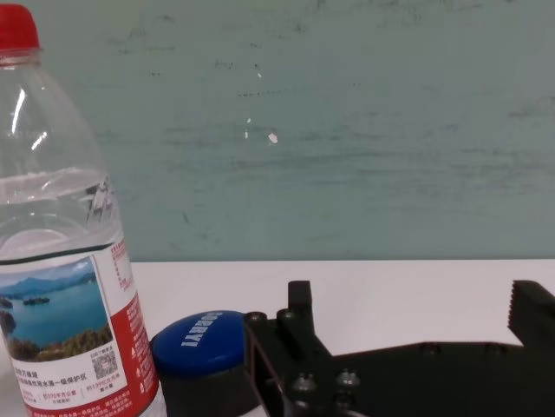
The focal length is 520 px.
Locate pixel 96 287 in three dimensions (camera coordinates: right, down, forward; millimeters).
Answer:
(-82, 32, 231)

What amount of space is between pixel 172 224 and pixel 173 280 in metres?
0.066

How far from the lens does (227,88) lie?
19.29 inches

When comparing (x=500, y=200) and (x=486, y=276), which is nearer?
(x=486, y=276)

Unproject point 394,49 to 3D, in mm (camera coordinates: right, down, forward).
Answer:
(91, -138, 439)

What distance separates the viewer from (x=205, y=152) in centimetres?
51.9

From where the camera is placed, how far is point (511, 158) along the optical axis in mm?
442

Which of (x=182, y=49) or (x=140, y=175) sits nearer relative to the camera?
(x=182, y=49)

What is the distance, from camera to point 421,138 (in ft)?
1.499

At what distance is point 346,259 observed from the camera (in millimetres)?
516

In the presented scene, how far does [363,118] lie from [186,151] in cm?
17.9

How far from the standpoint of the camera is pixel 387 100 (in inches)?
17.89

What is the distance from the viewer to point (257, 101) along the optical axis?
486 millimetres

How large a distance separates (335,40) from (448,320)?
0.810ft

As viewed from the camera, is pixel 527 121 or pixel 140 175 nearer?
pixel 527 121

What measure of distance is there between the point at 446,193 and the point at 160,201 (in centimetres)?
28.7

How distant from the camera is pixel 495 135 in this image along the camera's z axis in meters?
0.439

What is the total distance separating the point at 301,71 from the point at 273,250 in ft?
0.589

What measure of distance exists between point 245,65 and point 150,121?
11.7cm

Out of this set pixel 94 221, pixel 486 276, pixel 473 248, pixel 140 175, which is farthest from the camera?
pixel 140 175

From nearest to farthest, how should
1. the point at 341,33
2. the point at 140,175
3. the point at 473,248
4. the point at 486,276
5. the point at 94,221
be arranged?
the point at 94,221
the point at 486,276
the point at 341,33
the point at 473,248
the point at 140,175

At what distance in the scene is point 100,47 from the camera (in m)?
0.512

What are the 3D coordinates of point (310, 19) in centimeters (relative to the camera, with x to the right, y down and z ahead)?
(2.2, -16.6, 44.8)
